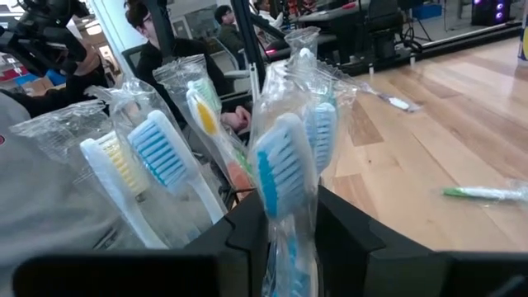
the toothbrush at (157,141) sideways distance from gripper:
2 in to the left
